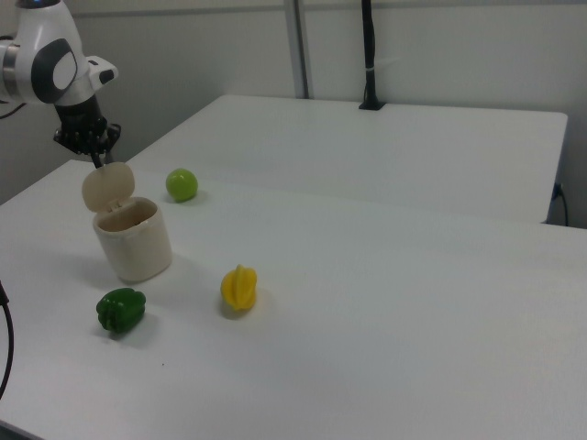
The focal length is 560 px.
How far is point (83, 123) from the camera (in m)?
1.034
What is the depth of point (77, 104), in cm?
101.6
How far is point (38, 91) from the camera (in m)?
0.860
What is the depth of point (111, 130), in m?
1.090
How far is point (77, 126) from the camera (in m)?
1.036
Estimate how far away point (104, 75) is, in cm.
102.1
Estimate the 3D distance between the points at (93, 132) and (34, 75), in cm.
23.1
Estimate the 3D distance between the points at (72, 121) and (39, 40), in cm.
19.2
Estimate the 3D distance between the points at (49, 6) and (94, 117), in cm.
22.1
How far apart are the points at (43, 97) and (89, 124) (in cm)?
16.9
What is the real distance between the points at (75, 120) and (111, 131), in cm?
8.1
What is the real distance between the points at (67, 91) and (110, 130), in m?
0.134
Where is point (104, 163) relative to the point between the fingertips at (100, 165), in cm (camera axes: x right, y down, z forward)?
1.2, -0.3, -1.2
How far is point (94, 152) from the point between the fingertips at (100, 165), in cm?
3.8
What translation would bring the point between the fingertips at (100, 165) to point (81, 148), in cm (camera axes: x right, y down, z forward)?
-2.3, -2.9, -4.6
